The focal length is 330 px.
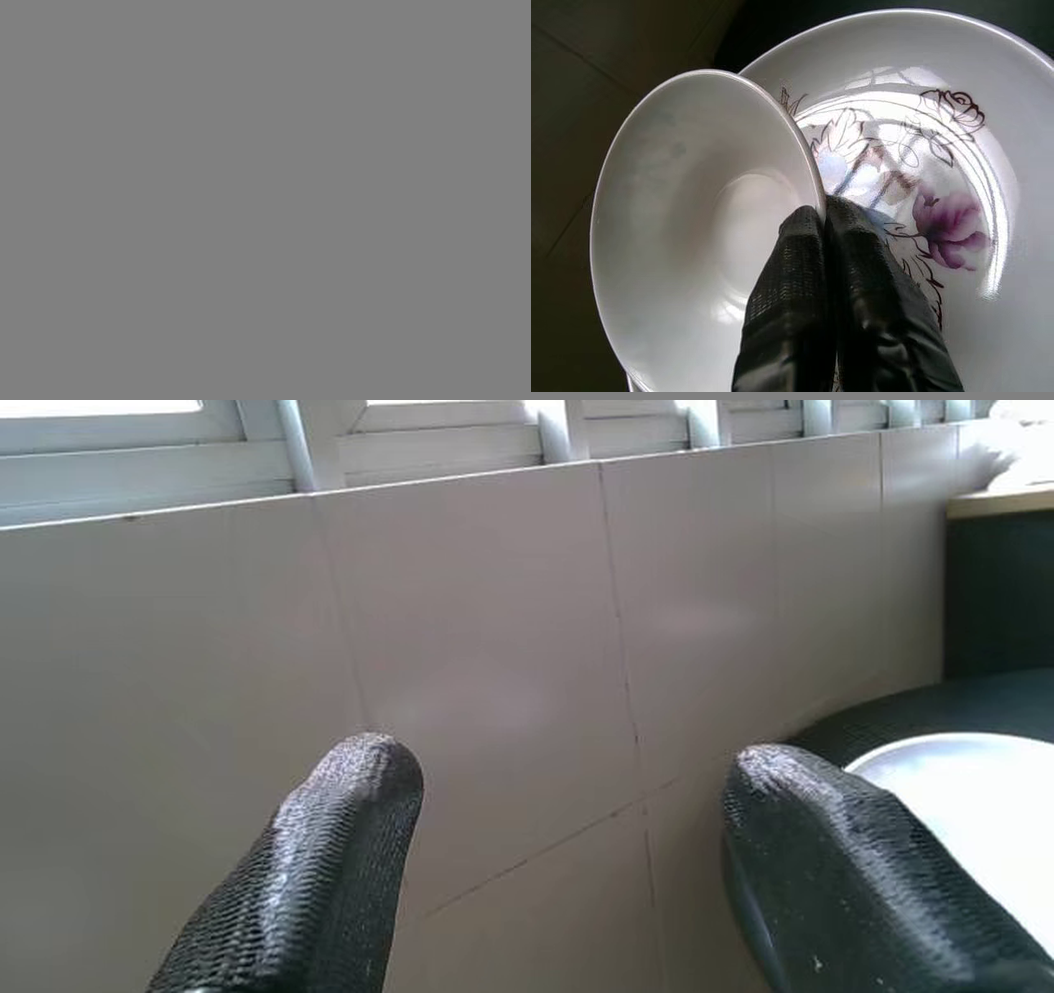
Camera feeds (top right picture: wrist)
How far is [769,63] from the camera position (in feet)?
0.561

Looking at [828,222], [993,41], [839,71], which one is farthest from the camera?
[839,71]

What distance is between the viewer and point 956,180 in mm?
124

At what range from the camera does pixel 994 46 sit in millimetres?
116

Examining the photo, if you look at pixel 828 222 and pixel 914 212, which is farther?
pixel 914 212

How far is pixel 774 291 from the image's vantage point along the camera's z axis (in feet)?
0.208

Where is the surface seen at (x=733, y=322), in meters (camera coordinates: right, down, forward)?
(-0.026, 0.056, 0.144)

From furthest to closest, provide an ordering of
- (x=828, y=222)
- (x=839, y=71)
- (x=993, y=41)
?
(x=839, y=71) > (x=993, y=41) > (x=828, y=222)

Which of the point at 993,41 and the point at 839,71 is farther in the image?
the point at 839,71

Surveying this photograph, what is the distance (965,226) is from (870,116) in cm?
6.2

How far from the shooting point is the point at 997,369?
105mm

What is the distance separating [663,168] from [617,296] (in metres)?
0.059

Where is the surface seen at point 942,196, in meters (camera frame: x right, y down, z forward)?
(0.057, 0.002, 0.126)

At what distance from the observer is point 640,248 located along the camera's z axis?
0.153 meters

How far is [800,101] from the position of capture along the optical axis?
0.171m

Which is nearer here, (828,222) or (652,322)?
(828,222)

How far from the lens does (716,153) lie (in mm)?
147

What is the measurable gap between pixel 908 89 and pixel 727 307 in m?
0.123

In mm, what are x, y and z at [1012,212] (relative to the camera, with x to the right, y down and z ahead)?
(75, 7, 112)

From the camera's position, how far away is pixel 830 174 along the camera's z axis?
0.153 m

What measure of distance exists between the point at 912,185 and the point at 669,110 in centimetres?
10.0

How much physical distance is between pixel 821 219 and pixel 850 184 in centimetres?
6.4

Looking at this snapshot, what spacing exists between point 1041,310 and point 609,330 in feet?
0.509
